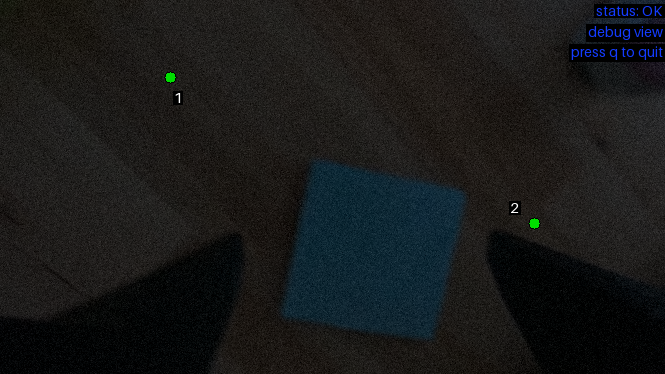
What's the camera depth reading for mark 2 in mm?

Maybe 181 mm.

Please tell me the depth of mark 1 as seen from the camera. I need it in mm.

Around 151 mm.

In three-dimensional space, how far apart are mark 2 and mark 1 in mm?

Roughly 197 mm.

